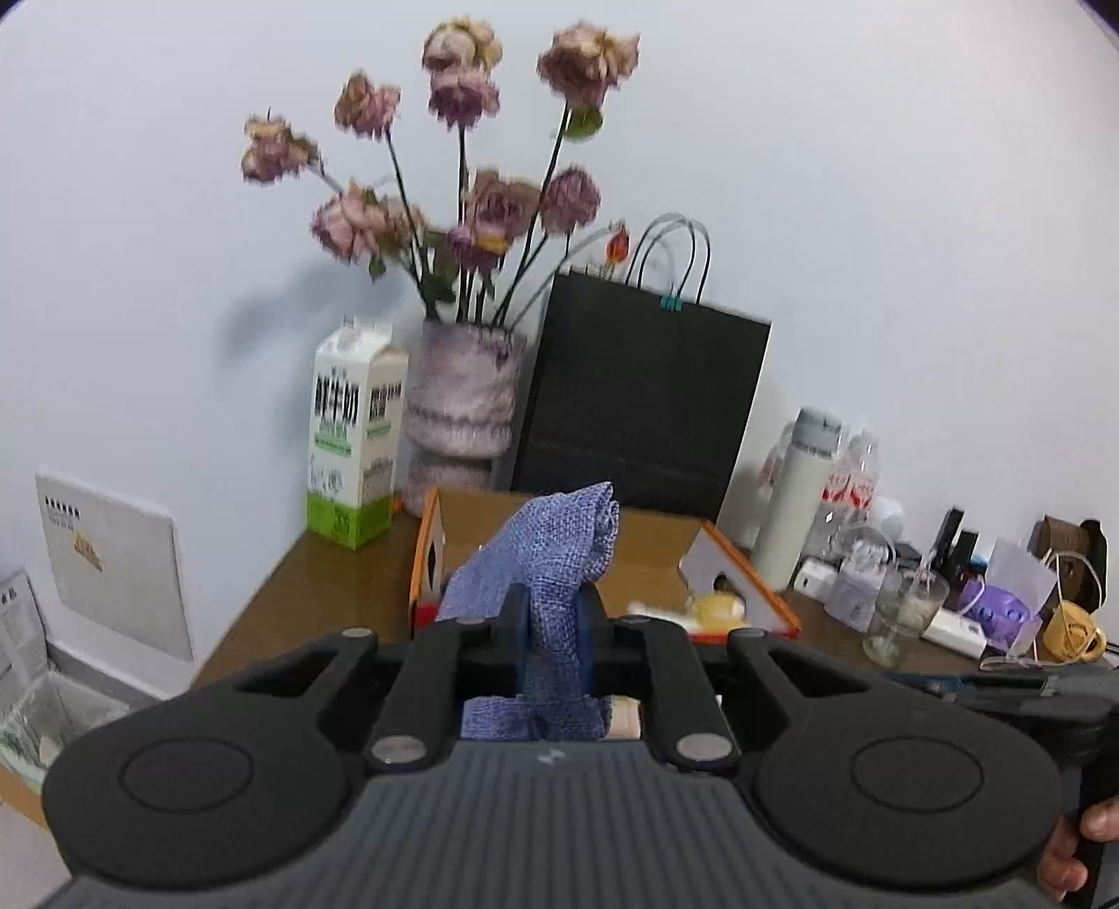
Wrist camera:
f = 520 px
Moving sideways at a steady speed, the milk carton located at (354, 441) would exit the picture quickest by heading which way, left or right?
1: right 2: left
2: left

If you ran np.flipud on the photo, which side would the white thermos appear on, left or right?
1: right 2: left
1: right

